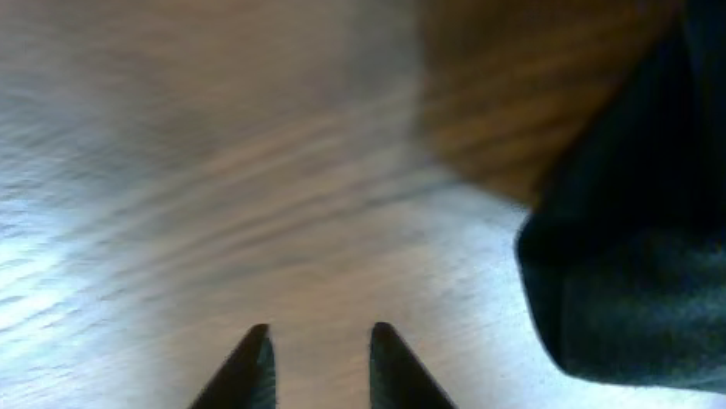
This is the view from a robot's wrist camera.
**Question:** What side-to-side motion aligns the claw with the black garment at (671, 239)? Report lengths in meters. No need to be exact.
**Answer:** Approximately 0.07 m right.

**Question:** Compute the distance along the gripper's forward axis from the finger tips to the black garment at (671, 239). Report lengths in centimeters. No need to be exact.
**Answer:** 1 cm ahead.

